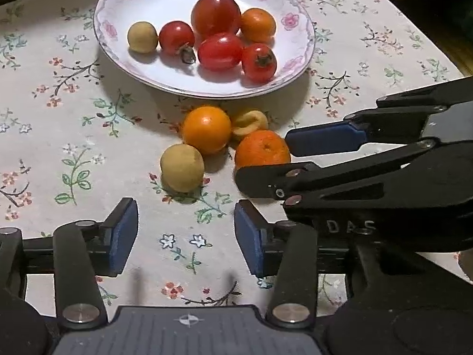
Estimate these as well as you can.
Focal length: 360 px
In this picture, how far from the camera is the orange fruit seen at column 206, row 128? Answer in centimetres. 22.5 centimetres or so.
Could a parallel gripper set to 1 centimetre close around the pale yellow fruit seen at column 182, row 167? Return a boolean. False
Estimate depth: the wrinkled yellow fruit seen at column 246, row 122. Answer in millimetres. Somewhere near 239 millimetres.
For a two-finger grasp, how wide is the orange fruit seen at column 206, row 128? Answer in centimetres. Maybe 3.2 centimetres.
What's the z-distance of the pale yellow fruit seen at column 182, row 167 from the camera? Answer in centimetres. About 21.2 centimetres from the camera.
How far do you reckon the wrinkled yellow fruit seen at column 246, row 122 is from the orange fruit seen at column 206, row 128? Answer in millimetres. That's roughly 31 millimetres.
